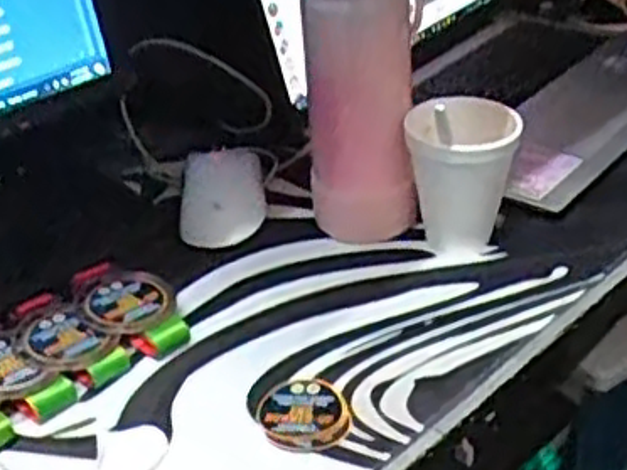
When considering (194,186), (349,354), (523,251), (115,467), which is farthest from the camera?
(194,186)

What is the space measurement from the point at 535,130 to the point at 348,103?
0.18 meters

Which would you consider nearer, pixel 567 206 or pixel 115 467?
pixel 115 467

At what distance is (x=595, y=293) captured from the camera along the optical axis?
2.032 ft

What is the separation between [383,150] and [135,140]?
240 millimetres

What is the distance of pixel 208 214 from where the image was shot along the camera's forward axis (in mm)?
702

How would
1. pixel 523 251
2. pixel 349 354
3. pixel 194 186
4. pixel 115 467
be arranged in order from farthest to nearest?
pixel 194 186
pixel 523 251
pixel 349 354
pixel 115 467

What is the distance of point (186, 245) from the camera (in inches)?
27.77

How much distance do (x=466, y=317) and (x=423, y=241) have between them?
89 mm

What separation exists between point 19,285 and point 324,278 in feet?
0.71

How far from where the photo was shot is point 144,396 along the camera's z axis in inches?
22.35

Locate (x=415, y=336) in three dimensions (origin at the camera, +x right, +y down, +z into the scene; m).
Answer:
(0.064, 0.063, 0.599)

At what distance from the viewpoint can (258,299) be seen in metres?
0.63

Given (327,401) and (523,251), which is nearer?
(327,401)

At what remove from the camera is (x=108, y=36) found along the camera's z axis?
748mm

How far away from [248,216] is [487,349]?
0.729 ft

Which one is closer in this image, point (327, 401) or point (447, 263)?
point (327, 401)

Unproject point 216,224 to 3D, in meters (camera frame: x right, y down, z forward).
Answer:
(-0.070, -0.007, 0.693)

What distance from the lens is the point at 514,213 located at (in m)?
0.69

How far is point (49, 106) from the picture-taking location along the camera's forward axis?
0.72 metres

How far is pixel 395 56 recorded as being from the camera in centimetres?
64.0

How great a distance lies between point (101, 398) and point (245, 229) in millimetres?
183

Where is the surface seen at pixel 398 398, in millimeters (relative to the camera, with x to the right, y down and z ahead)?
(48, 93, 544)
